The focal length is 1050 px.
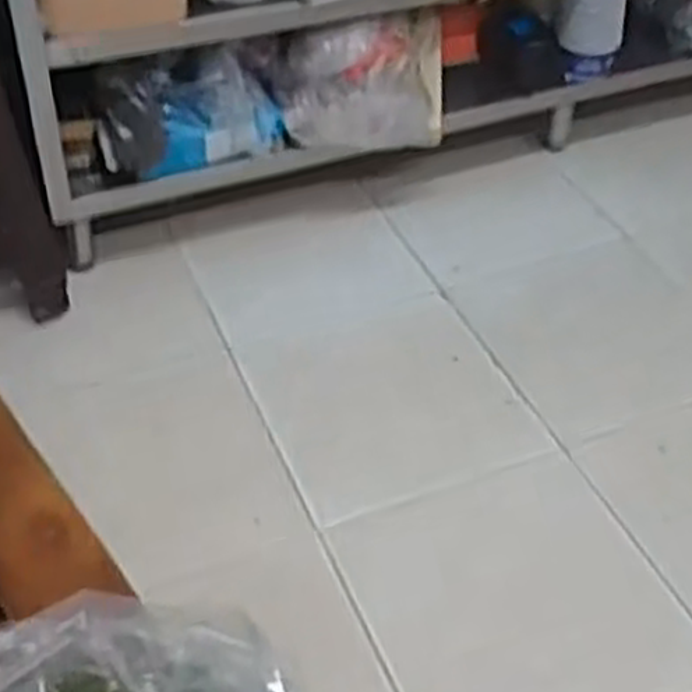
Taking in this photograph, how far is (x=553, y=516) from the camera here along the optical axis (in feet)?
5.373

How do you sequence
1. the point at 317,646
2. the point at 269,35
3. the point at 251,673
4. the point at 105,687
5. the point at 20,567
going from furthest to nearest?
the point at 269,35, the point at 317,646, the point at 20,567, the point at 105,687, the point at 251,673

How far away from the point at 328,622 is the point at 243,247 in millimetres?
766

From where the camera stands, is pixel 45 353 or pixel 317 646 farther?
pixel 45 353

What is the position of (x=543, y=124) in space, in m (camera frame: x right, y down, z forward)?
(0.411, -0.460, 2.148)

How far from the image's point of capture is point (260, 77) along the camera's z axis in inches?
72.20

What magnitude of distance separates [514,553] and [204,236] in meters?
0.776

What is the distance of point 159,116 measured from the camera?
1703 mm

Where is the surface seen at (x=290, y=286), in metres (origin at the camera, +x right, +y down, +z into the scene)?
(-0.100, -0.108, 1.897)

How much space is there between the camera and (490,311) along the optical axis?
6.423ft

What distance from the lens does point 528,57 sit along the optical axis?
6.873 ft

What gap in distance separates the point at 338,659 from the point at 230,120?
883 millimetres

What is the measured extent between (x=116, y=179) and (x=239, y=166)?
0.214 meters

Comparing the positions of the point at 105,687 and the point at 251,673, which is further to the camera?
the point at 105,687

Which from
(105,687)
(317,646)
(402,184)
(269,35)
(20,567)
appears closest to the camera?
(105,687)

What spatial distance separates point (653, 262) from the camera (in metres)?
2.014

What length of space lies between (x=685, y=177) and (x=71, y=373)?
1275mm

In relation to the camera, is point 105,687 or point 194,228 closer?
point 105,687

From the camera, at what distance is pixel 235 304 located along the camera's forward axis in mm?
1906

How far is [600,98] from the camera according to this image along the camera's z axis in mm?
2116

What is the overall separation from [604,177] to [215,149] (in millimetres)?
821

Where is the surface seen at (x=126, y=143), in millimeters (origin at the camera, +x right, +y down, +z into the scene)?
(-366, -338, 1716)

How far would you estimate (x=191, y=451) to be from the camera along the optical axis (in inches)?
64.23
